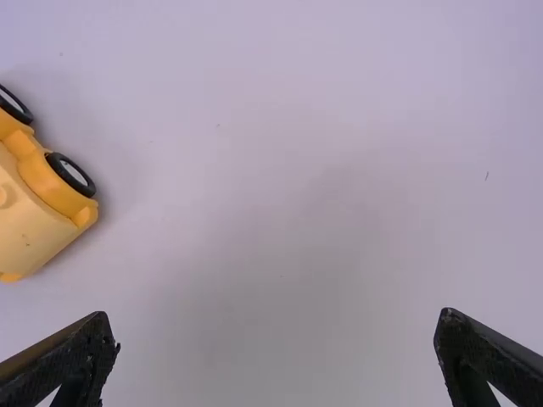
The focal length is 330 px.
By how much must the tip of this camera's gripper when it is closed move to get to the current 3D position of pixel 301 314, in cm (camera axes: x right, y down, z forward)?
(1.5, 2.3, 8.6)

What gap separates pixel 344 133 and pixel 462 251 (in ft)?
0.320

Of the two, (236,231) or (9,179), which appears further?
(236,231)

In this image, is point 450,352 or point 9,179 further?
point 9,179

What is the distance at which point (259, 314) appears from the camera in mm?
178

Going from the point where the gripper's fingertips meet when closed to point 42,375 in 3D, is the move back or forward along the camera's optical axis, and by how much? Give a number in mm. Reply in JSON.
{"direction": "back", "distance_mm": 27}

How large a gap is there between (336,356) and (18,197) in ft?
0.555

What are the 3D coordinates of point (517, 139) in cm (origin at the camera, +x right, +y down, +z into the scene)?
(14.9, -4.1, 20.0)

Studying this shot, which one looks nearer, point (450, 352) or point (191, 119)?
point (450, 352)

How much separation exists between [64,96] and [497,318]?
0.891ft

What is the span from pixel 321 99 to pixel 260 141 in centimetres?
4.3

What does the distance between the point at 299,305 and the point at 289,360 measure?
3.0 cm

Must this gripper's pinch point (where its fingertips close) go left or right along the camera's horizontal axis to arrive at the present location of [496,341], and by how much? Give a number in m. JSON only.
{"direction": "right", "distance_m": 0.048}

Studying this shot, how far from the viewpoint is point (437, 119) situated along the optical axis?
0.641 feet

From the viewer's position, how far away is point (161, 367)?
0.563ft

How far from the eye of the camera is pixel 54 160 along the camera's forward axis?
0.485ft

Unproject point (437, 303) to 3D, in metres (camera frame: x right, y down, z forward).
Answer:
(0.094, 0.055, 0.189)

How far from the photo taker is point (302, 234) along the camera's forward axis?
18.3 cm

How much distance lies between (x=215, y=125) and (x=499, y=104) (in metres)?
0.171

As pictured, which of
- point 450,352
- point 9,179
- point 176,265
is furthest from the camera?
point 176,265

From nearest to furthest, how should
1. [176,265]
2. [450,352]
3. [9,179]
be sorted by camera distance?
[450,352]
[9,179]
[176,265]

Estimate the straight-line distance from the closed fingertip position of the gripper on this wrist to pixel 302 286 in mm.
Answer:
88

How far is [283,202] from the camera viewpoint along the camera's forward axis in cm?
18.3

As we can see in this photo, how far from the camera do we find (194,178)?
0.586 feet

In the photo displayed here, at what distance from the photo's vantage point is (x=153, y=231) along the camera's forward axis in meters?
0.175

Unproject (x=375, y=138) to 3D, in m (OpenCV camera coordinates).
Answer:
(0.059, -0.039, 0.190)

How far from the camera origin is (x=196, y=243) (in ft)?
0.580
